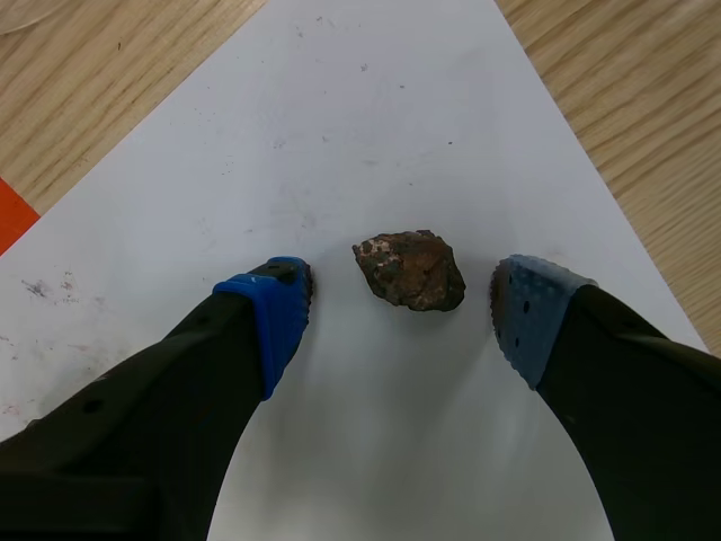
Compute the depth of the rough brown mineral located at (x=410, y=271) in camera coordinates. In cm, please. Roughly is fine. Estimated at 10 centimetres.
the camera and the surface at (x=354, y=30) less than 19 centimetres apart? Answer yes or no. yes
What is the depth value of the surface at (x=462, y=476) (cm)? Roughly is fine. That's 14 centimetres.
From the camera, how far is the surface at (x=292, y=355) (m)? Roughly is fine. 0.12 metres, roughly.
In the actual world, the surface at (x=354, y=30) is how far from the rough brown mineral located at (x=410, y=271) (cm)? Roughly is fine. My estimate is 6 centimetres.
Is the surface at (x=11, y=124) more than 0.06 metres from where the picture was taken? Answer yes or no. yes
